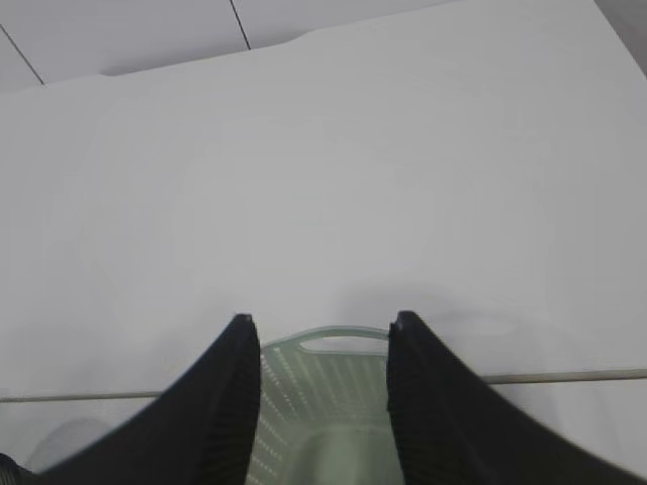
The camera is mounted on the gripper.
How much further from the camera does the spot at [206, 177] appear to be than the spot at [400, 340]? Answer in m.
Roughly 0.505 m farther from the camera.
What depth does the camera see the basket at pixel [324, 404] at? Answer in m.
The basket at pixel [324, 404] sits about 0.356 m away.
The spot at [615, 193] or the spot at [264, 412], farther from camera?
The spot at [615, 193], by depth.
